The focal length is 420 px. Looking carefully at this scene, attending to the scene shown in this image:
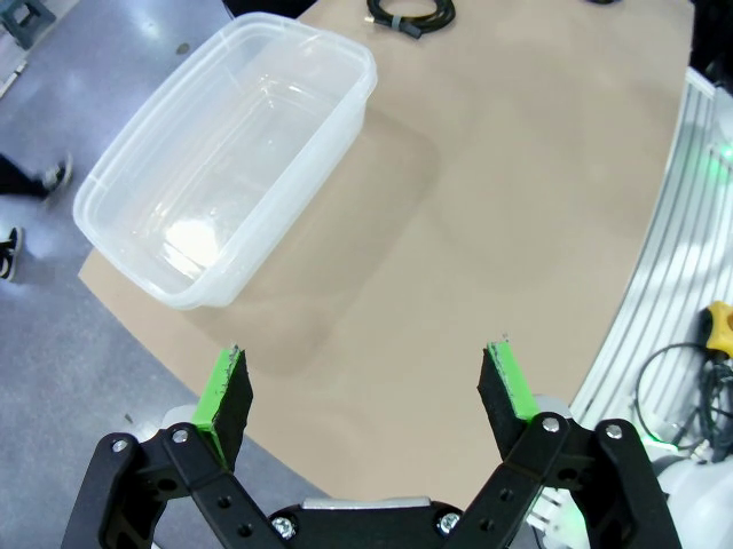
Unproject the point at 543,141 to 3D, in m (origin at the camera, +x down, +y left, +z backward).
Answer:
(-0.183, -0.232, -0.488)

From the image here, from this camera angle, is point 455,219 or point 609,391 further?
point 609,391

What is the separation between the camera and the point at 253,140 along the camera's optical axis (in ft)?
1.60

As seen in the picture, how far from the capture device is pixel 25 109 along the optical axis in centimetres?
171.0

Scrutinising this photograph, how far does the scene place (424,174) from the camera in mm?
482

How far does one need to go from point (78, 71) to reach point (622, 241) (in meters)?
2.61

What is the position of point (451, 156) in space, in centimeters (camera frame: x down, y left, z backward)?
(-15.3, -10.6, -48.7)

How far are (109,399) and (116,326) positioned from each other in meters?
0.29

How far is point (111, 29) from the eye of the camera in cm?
180.9

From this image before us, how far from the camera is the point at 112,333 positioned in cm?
139.0

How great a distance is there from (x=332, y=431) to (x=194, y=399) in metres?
1.09

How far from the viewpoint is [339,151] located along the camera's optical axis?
463 millimetres

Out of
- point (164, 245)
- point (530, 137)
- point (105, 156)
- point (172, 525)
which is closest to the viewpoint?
point (105, 156)

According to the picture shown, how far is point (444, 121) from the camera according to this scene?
1.640 ft

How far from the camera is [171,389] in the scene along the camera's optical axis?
1331 mm

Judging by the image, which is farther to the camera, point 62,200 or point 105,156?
point 62,200

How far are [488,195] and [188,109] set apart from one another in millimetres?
379
